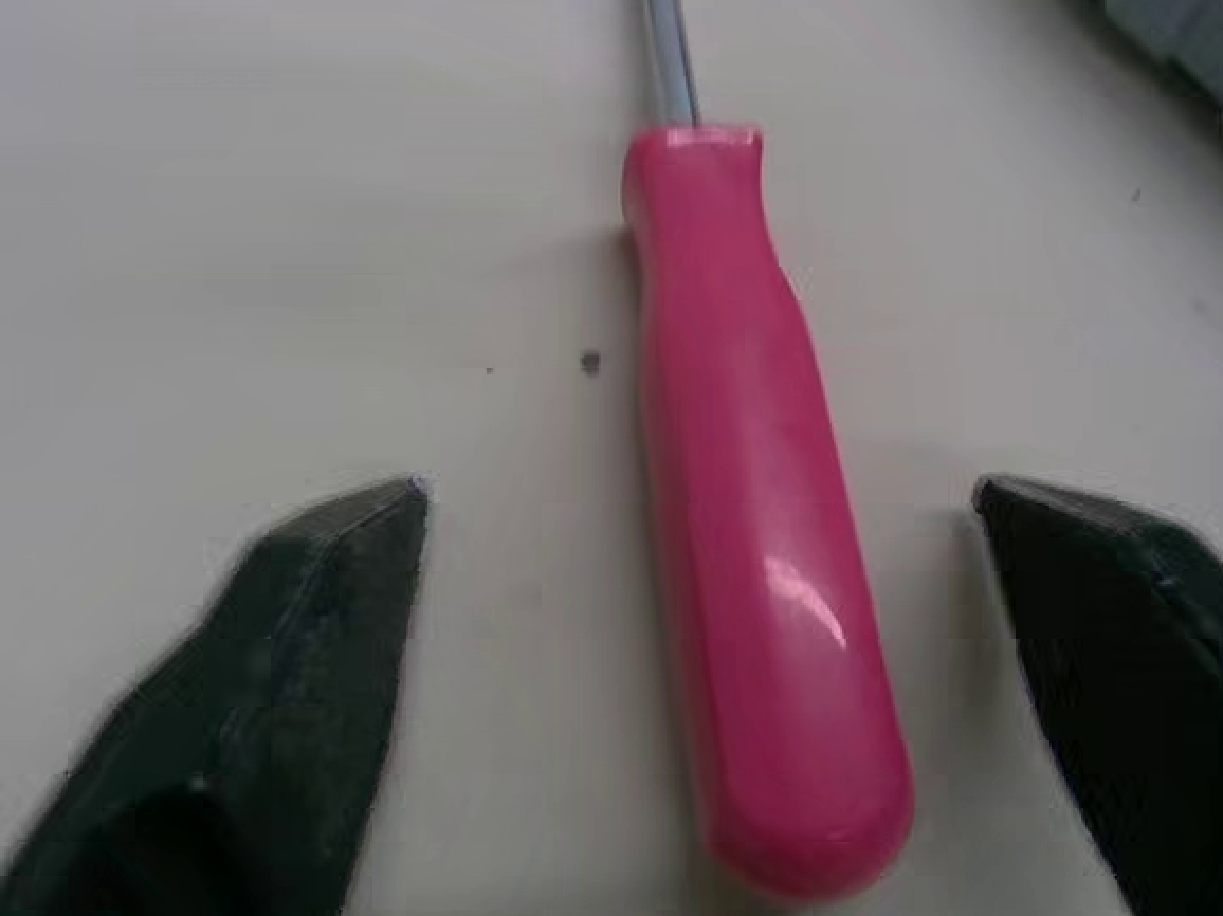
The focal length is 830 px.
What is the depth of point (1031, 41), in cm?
14.6
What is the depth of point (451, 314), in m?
0.119
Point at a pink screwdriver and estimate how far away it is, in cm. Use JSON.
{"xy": [752, 532], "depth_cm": 8.6}
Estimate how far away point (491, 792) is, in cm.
9.1
